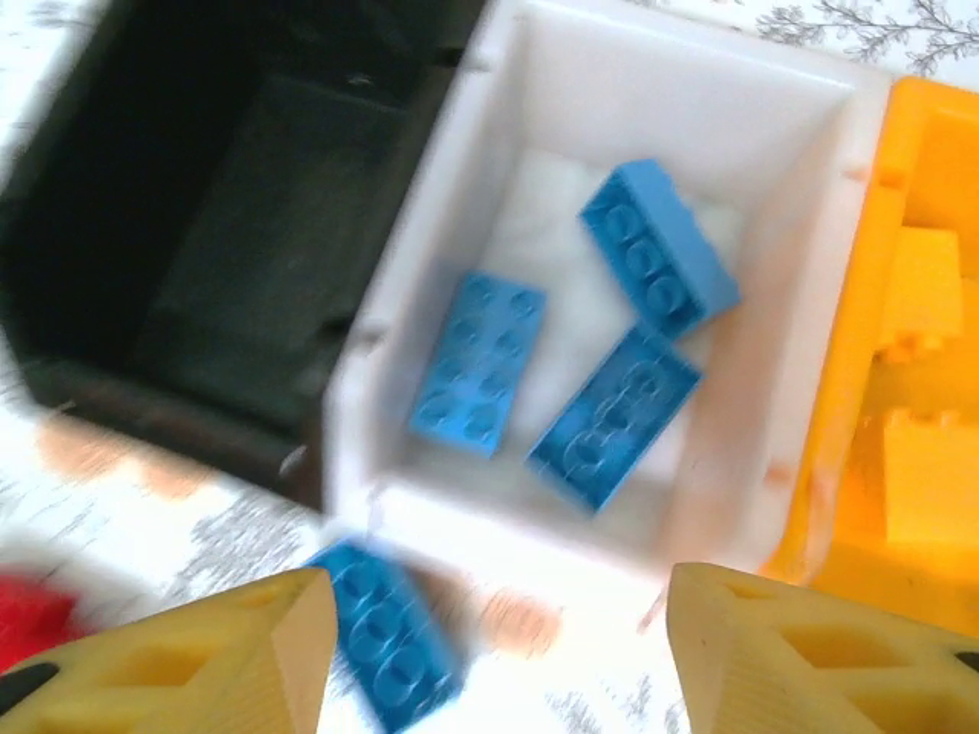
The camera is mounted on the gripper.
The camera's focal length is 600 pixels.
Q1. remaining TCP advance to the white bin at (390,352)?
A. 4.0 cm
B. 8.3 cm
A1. B

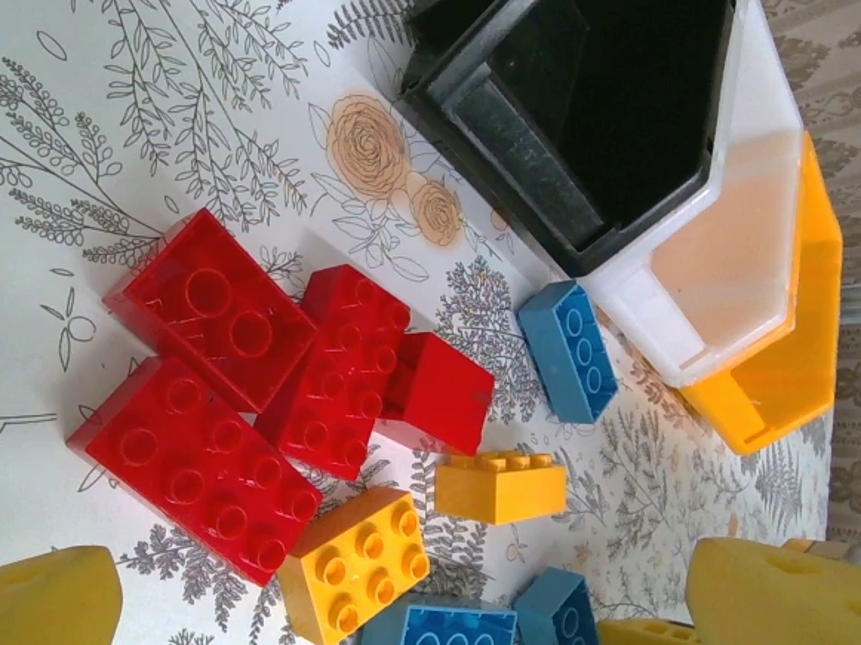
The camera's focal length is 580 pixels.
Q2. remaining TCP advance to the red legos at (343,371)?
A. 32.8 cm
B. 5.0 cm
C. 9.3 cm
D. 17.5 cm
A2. C

